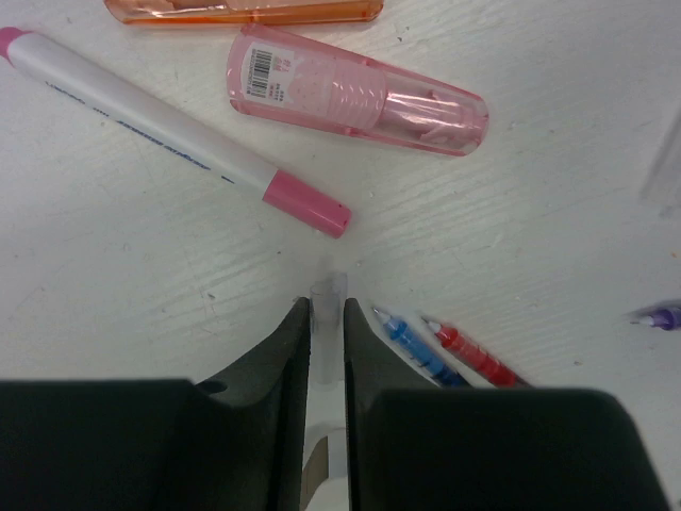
(1) Range to the spot at pixel [192, 99], in centimetres?
Solution: 13.9 cm
(2) Calculate the distance from the spot at pixel [236, 179] to the spot at pixel [535, 43]. Give it in centimetres.
Solution: 11.0 cm
(3) What's the depth to the spot at pixel [535, 43], in centimetres?
Solution: 13.7 cm
